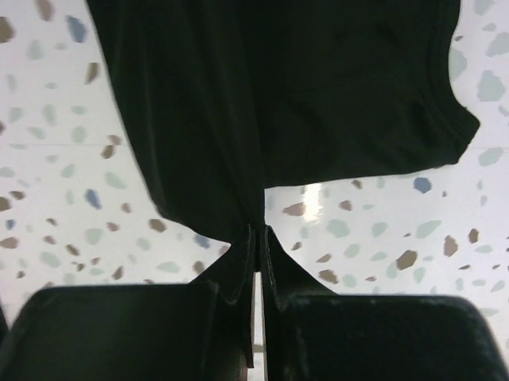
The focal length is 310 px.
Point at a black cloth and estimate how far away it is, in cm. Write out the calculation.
Location: (244, 97)
Endpoints: (123, 121), (477, 121)
Size in pixels = 477 - 123 = 354 px
Actual size: about 26.9 cm
Depth = focal length * actual size / size in pixels = 310 * 26.9 / 354 = 23.6 cm
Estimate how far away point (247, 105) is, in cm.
23.3
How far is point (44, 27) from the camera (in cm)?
22.8
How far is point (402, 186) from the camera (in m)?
0.26
